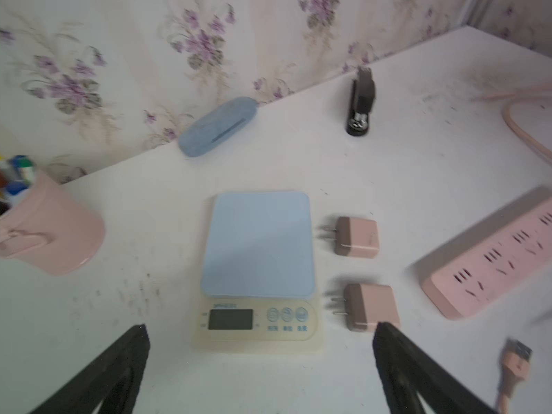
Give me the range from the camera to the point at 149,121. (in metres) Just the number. 0.411
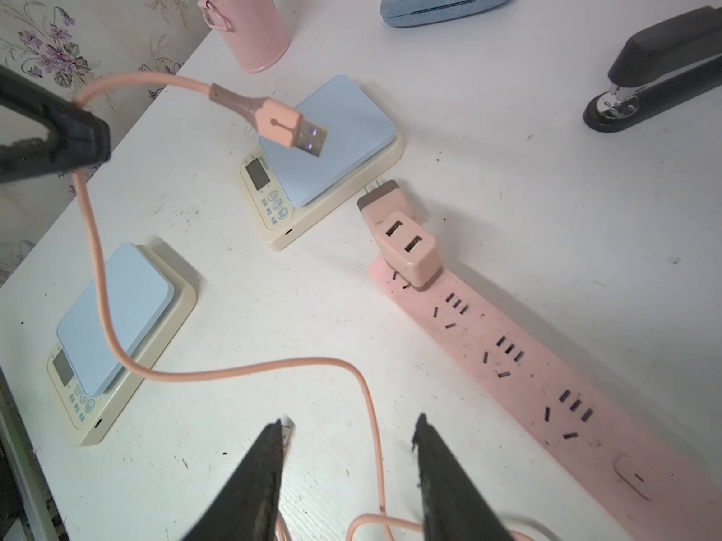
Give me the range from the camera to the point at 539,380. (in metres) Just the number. 0.191
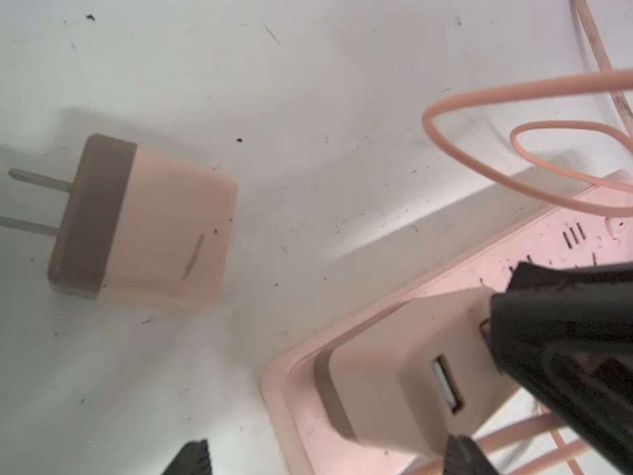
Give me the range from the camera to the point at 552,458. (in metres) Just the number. 0.200
